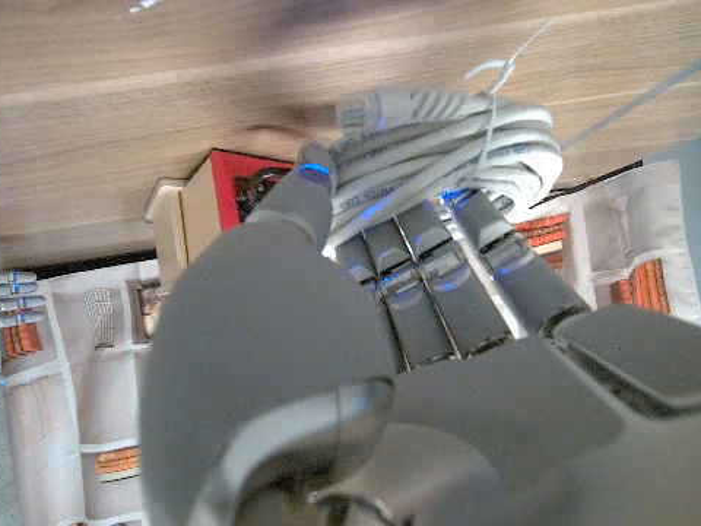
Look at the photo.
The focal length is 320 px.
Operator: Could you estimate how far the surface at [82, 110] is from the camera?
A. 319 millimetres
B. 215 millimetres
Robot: B
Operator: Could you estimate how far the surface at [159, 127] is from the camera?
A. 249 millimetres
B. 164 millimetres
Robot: A
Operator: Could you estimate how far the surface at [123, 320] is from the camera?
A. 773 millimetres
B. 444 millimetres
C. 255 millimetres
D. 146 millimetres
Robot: A
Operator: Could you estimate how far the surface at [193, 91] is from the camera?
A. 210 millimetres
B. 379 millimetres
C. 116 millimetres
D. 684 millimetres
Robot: A
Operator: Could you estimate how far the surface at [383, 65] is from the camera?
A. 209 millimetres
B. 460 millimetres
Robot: A
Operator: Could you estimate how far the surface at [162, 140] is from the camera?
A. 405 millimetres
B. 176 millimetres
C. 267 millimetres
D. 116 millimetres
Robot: C
